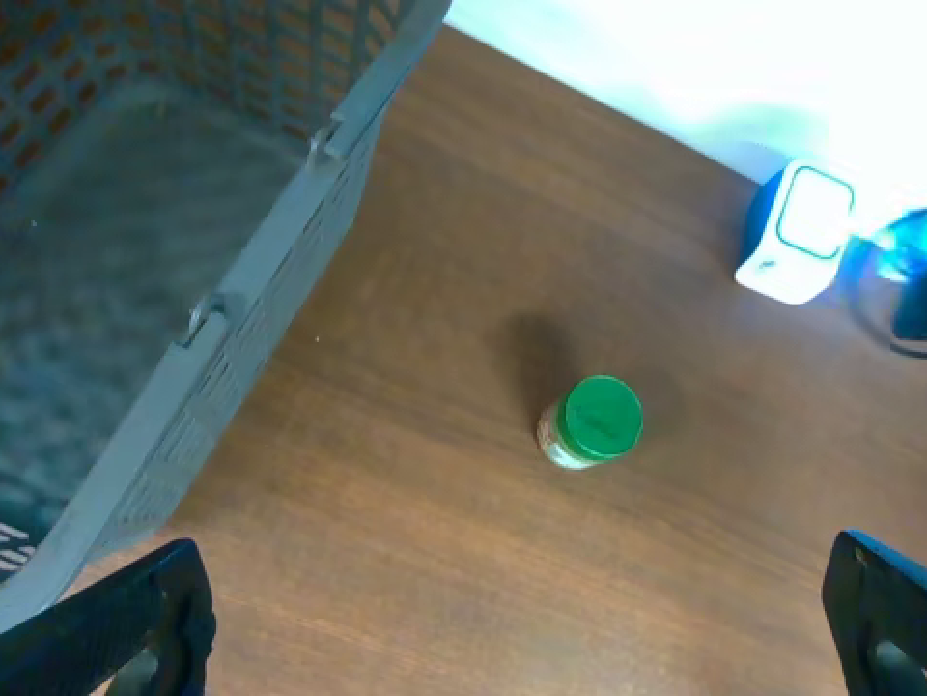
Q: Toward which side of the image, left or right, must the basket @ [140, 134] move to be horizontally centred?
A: right
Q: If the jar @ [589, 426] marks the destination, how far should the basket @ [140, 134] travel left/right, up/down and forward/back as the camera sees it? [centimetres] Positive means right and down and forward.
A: [+38.9, +24.9, -5.6]
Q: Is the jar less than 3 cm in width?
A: Nope
